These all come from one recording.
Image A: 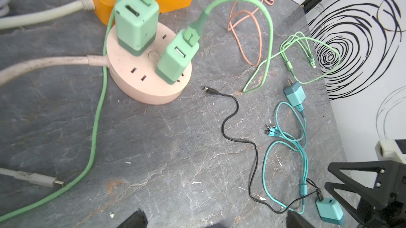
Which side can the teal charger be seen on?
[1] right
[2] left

[1]

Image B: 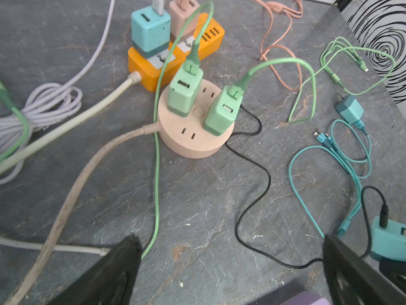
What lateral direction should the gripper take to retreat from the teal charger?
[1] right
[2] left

[2]

